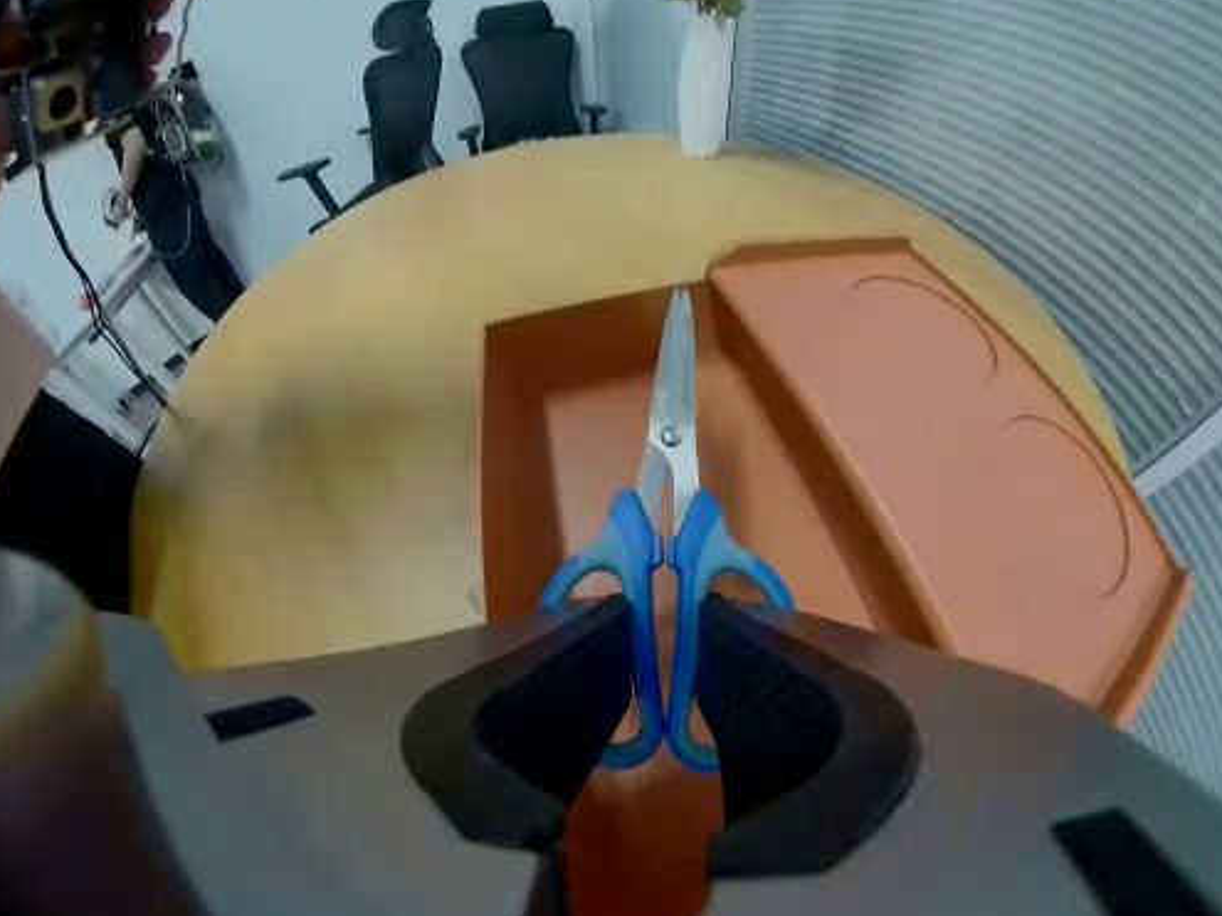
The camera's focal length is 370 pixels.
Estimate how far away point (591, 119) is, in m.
1.278
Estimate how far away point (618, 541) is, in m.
0.104
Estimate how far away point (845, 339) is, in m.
0.154
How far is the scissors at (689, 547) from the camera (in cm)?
10.8
